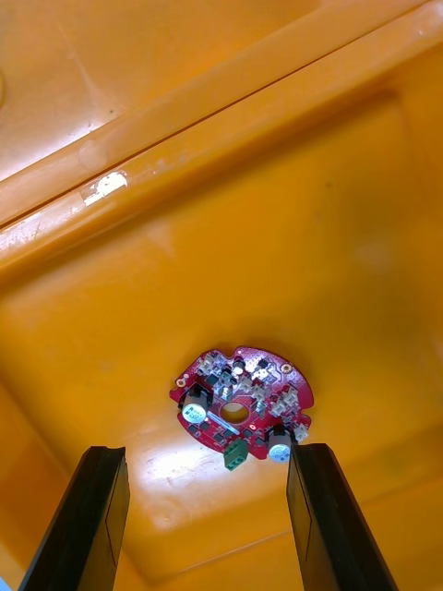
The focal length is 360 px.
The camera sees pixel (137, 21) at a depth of 189 mm.
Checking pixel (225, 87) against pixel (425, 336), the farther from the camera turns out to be pixel (425, 336).
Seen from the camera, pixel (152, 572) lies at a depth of 292 mm.
